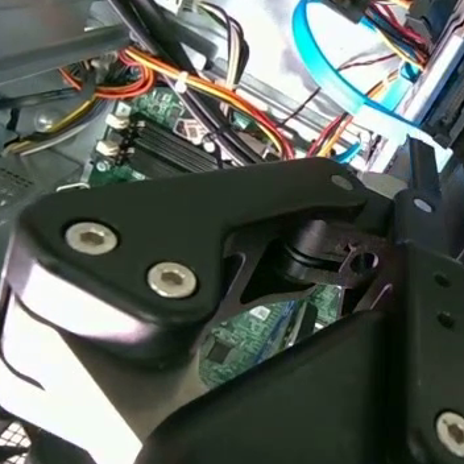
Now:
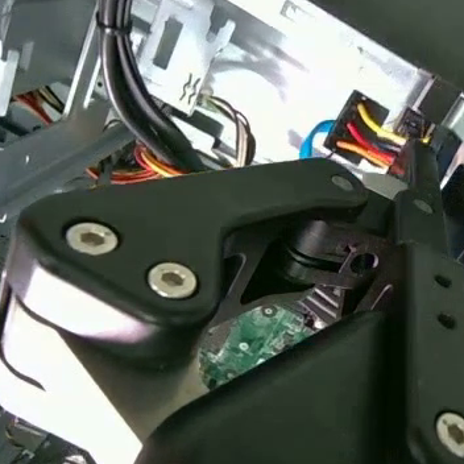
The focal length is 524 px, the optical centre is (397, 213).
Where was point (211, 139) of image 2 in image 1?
[203, 58]
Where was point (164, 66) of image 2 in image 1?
out of view
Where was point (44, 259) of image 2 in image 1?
on the gripper
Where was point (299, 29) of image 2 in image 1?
out of view
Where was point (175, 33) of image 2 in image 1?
out of view
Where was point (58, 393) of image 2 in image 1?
on the gripper
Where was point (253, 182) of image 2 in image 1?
on the gripper
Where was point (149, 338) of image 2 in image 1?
on the gripper
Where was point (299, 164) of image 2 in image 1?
on the gripper
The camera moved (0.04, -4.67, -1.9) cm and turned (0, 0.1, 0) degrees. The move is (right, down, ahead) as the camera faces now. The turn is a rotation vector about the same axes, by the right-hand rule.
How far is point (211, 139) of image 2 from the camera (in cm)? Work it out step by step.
Same point in image 1: (203, 58)
Lens distortion: small
Without the rotation = (203, 58) rotated by (0, -0.1, 0) degrees = (202, 58)
Shift in y = 58 - 139 = -81 px
Pixels from centre = 58 - 213 = -155 px
Depth = (focal length · move down - pixels from centre · move ahead) / shift = (524 · (-4.67) - (-155) · (-1.9)) / (-81) = (-2447.08 - 294.5) / (-81) = -2741.58 / (-81) = 33.8 cm
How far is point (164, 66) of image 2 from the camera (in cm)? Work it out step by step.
Same point in image 1: out of view, so can't triangulate
Depth ≈ 26.8 cm
